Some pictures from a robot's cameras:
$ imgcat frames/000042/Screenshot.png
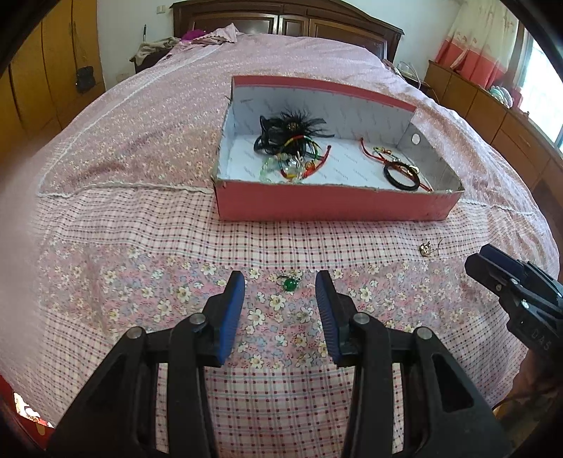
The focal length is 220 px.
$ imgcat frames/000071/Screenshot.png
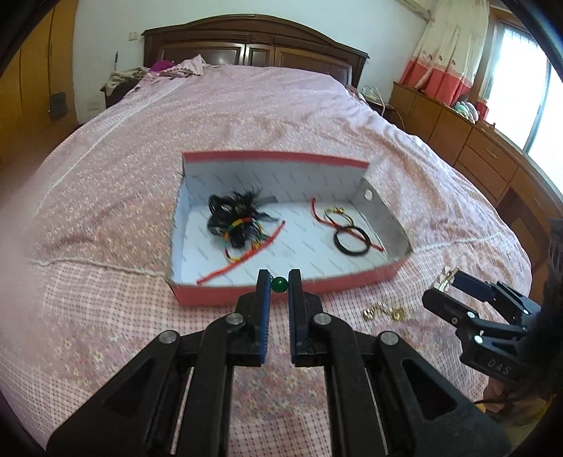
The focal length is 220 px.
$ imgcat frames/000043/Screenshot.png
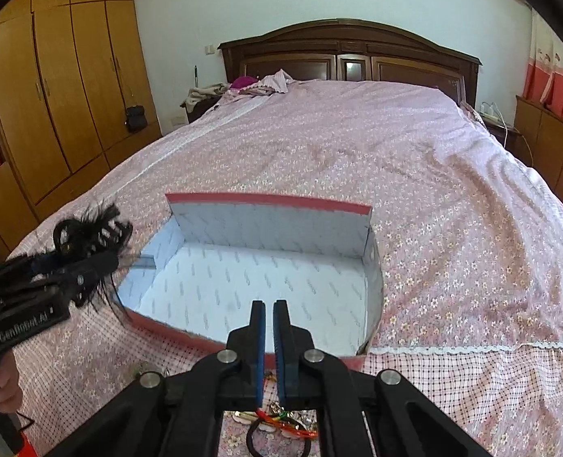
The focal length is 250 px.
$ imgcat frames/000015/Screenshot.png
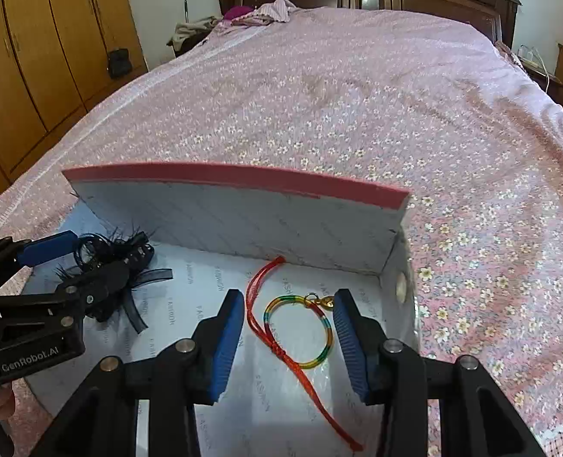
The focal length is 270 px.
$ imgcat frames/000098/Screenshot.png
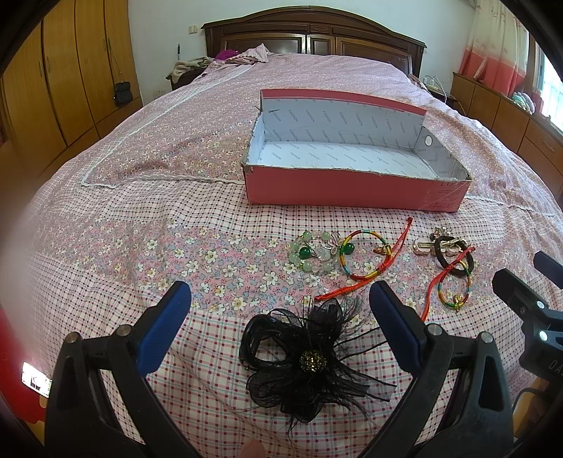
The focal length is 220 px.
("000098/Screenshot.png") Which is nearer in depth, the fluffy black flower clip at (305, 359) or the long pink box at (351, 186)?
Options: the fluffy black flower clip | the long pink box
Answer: the fluffy black flower clip
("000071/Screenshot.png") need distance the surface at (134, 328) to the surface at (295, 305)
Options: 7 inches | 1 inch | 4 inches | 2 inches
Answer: 7 inches
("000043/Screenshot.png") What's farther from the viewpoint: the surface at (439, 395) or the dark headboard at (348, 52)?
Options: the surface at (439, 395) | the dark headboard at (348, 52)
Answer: the dark headboard at (348, 52)
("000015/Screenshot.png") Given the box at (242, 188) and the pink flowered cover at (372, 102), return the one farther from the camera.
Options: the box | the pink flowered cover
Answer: the pink flowered cover
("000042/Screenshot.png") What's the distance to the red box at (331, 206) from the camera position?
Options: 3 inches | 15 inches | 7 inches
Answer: 7 inches
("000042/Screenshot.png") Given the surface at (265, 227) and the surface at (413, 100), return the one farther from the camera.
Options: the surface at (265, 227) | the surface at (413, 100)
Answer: the surface at (413, 100)
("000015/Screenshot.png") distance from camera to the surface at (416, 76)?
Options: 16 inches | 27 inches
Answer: 16 inches
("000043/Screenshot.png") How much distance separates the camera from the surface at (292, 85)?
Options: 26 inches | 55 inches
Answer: 55 inches
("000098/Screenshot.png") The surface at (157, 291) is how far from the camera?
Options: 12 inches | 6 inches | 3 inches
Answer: 6 inches
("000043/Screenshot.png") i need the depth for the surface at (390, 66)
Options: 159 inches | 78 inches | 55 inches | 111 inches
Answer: 55 inches
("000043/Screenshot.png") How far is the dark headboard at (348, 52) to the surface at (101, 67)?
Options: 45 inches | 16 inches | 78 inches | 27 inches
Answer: 78 inches
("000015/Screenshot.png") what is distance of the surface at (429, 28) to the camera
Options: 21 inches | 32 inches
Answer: 32 inches
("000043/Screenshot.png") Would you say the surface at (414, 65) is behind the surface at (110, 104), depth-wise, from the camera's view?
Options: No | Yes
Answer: No
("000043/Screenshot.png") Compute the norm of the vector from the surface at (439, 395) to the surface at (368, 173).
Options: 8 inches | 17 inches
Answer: 17 inches
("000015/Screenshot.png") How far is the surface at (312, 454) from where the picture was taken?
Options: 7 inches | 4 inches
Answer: 4 inches
